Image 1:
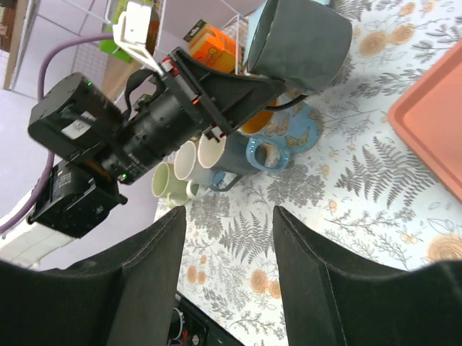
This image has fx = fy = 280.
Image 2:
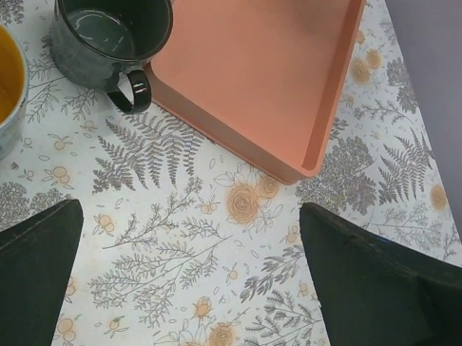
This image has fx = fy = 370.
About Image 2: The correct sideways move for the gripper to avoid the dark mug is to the right.
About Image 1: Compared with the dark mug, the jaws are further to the left in the image.
